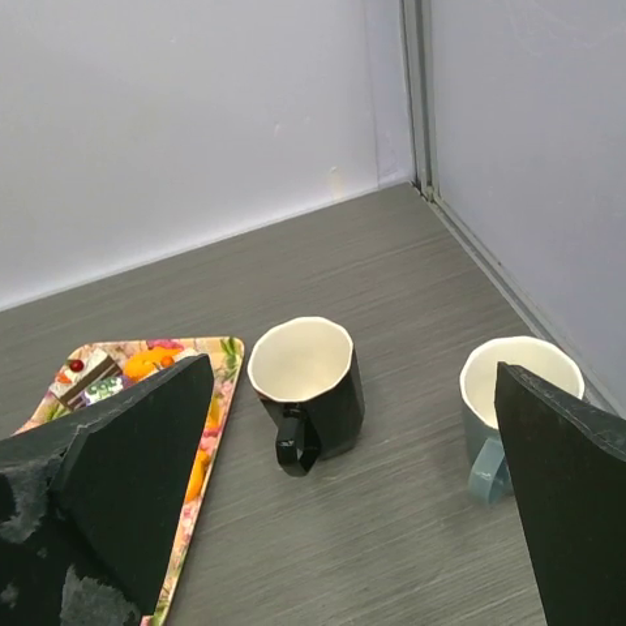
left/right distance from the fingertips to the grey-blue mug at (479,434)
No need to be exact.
right 0.08 meters
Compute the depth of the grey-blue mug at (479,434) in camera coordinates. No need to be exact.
0.35 meters
